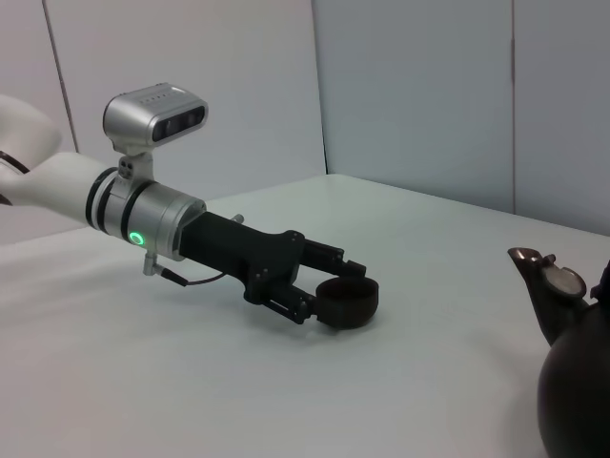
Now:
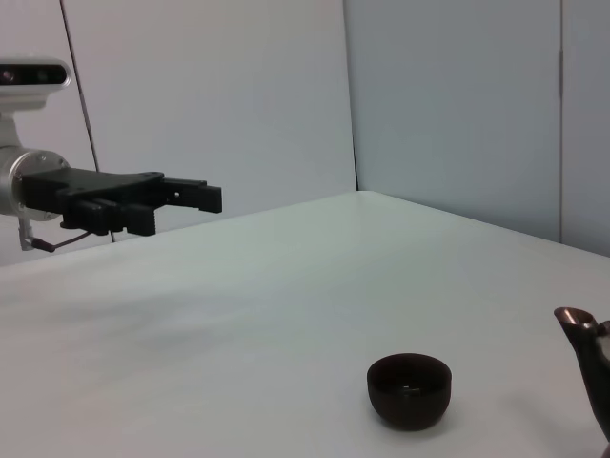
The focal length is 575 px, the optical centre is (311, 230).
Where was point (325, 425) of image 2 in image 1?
[315, 364]
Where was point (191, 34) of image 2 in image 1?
[166, 23]
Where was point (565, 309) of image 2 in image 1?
[517, 249]
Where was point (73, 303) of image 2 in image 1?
[65, 278]
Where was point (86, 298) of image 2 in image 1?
[76, 273]
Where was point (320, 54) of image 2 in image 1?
[289, 43]
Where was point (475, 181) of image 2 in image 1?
[436, 161]
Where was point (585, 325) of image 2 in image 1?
[533, 259]
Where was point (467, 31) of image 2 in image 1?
[427, 21]
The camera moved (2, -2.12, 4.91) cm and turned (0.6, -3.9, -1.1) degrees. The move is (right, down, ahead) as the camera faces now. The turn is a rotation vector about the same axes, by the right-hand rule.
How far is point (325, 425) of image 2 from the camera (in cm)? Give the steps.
Same point in image 1: (315, 364)
Lens distortion: small
Corrected for the turn = (315, 364) rotated by (-0.6, 3.9, 1.1) degrees = (352, 371)
Disparity in y = 371 - 425 = -54 px
Pixels from centre = 371 - 230 = 141 px
Depth = (focal length * move down - pixels from centre * move ahead) / disparity = (575 * (-2.12) - 141 * 4.91) / (-54) = (-1219 - 692.31) / (-54) = -1911.31 / (-54) = 35.4 cm
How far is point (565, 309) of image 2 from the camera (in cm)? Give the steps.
Same point in image 1: (517, 249)
Lens distortion: small
Corrected for the turn = (517, 249) rotated by (-0.6, 3.9, 1.1) degrees = (562, 260)
Disparity in y = 260 - 309 = -49 px
Pixels from centre = 260 - 230 = 30 px
Depth = (focal length * move down - pixels from centre * move ahead) / disparity = (575 * (-2.12) - 30 * 4.91) / (-49) = (-1219 - 147.3) / (-49) = -1366.3 / (-49) = 27.9 cm
